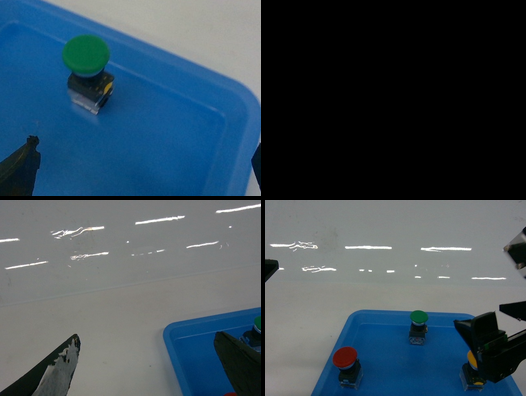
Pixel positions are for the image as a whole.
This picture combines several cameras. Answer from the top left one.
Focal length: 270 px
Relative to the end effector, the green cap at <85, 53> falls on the left.
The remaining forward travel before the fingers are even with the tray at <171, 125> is fourteen centimetres.
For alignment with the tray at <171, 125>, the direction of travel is right.
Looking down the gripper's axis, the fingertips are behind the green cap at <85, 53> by twelve centimetres.
